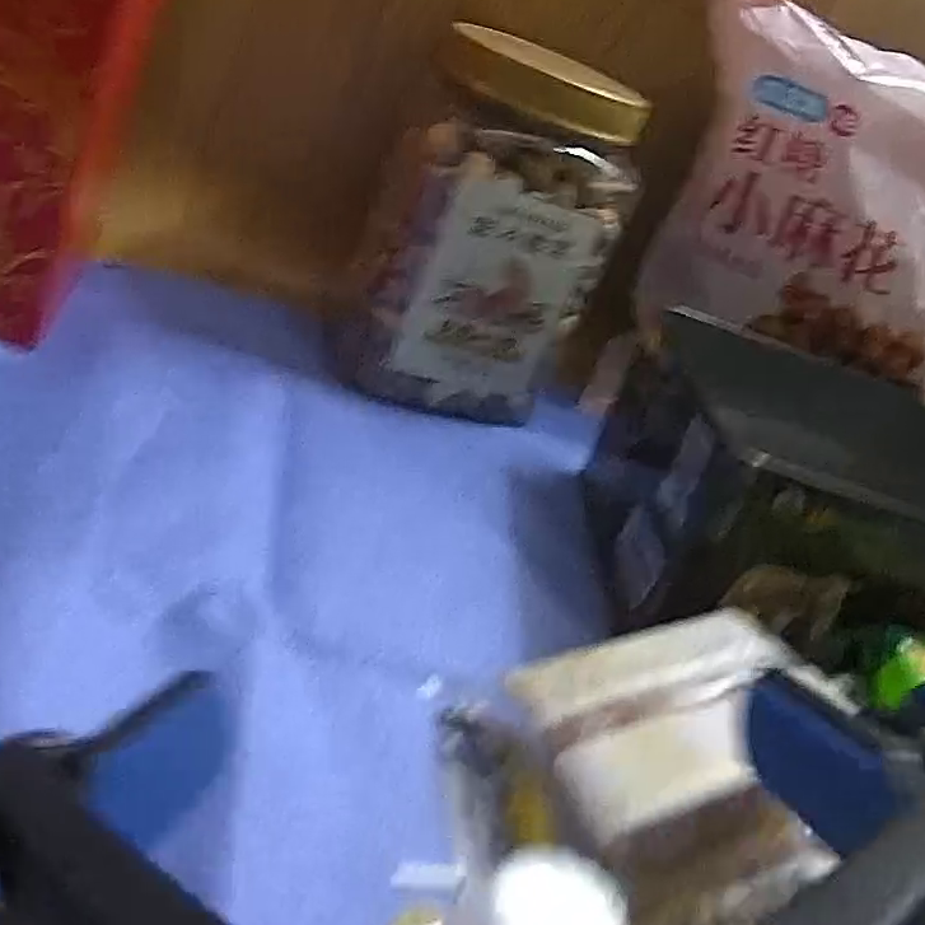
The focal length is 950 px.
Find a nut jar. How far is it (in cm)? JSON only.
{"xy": [504, 200], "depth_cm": 35.5}
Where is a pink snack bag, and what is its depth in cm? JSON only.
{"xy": [864, 211], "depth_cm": 41.1}
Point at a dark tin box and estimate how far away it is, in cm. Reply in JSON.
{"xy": [743, 453], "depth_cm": 27.6}
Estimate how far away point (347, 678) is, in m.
0.248
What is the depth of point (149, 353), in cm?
34.2
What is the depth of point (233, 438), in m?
0.320
